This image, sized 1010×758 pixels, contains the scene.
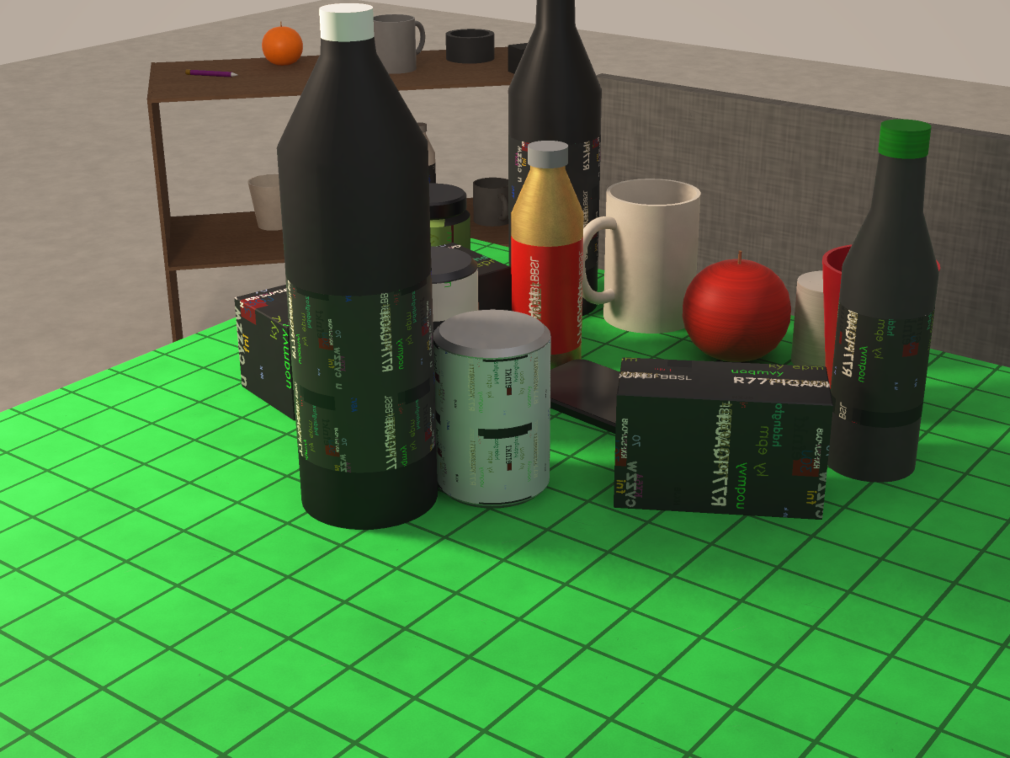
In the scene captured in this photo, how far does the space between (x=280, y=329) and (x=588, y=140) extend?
0.311m

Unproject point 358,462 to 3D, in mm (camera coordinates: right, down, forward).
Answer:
(-89, 51, 887)

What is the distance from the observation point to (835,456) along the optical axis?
0.970m

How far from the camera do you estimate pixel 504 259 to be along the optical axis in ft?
4.474

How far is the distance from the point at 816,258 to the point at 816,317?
0.419m

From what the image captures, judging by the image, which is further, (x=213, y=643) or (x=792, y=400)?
(x=792, y=400)

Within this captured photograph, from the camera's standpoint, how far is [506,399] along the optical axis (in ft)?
2.938

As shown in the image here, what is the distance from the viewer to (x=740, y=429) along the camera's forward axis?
89.6 cm

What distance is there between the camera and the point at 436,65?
2760mm

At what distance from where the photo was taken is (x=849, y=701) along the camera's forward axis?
2.443 ft

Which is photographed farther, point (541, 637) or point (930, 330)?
point (930, 330)

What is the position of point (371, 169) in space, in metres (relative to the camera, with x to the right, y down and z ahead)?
(-0.074, -0.117, 0.815)

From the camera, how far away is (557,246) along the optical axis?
1.084 metres

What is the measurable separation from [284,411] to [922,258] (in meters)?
0.455

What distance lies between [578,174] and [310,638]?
51.6 centimetres

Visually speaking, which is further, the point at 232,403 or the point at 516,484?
the point at 232,403

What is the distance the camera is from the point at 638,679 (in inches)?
30.02
